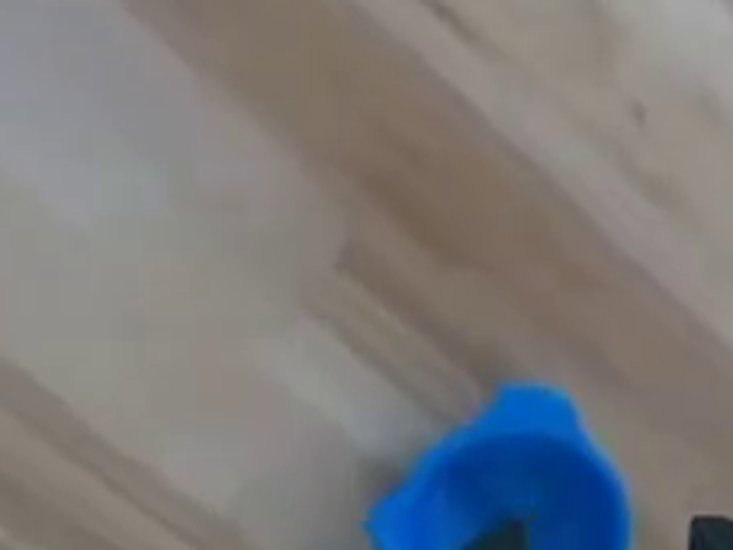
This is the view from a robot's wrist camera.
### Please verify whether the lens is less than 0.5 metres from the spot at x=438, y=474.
Yes

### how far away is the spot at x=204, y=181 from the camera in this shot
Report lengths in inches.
Maybe 9.7 inches.

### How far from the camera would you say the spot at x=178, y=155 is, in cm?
Around 24.7 centimetres.

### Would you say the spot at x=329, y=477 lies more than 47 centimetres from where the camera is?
No

